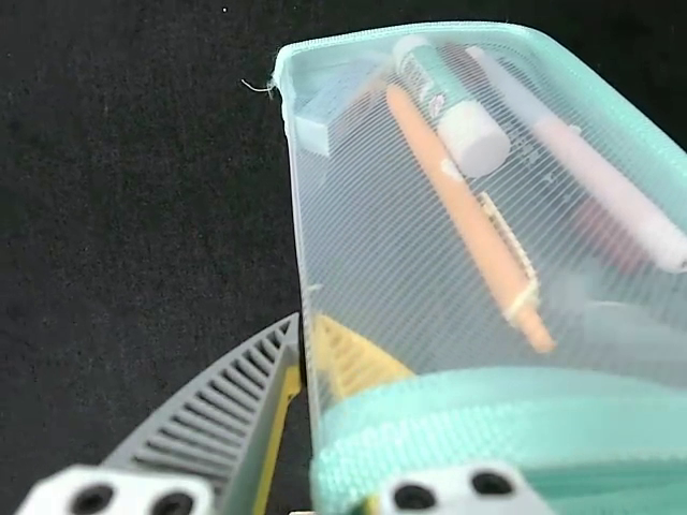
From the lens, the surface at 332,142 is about 17.5cm away.
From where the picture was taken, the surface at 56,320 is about 27.1cm away.
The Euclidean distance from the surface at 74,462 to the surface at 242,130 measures 21.5cm.
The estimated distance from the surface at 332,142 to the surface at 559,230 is 8.2cm.
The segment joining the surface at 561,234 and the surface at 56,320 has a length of 26.1cm.
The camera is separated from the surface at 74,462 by 28.2cm.
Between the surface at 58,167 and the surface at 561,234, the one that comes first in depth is the surface at 561,234.
